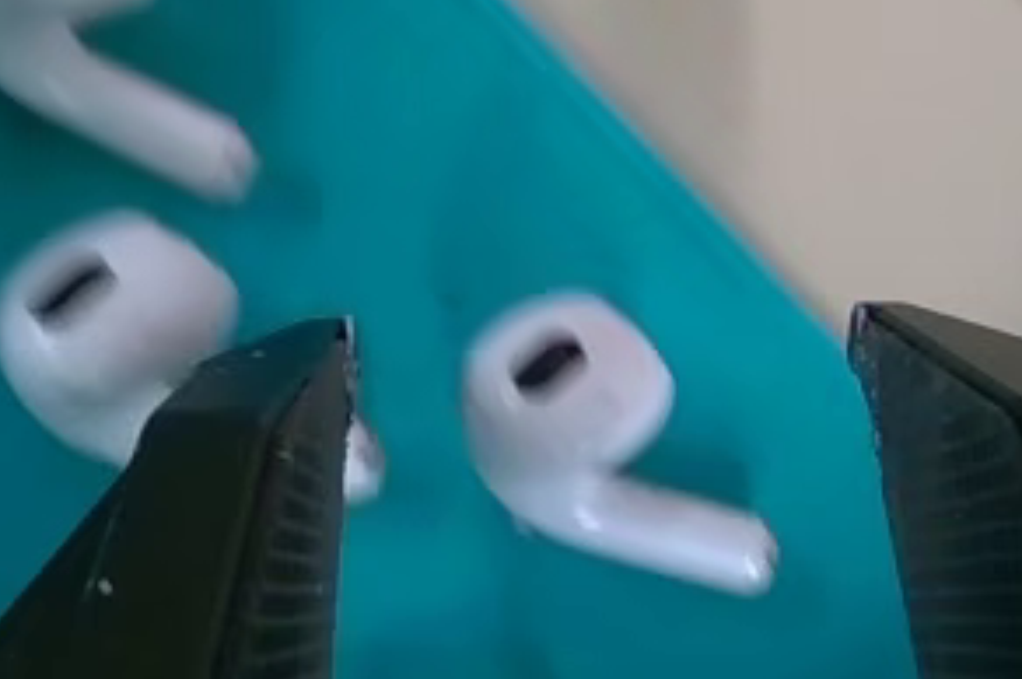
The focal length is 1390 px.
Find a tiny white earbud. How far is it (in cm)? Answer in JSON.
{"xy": [565, 393], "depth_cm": 14.7}
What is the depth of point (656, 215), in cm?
17.3
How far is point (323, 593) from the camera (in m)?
0.083
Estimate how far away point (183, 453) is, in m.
0.074
